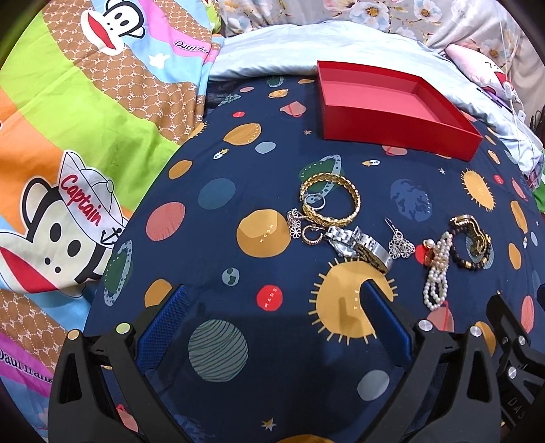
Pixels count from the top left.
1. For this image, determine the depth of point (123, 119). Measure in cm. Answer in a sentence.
Point (123, 119) lies at roughly 25 cm from the camera.
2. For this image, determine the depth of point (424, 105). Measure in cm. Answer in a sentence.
Point (424, 105) lies at roughly 29 cm from the camera.
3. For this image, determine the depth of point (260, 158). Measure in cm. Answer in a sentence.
Point (260, 158) lies at roughly 23 cm from the camera.
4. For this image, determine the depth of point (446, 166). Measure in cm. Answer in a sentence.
Point (446, 166) lies at roughly 20 cm from the camera.
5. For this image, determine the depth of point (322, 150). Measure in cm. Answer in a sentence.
Point (322, 150) lies at roughly 23 cm from the camera.
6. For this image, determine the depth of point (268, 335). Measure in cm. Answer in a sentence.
Point (268, 335) lies at roughly 13 cm from the camera.
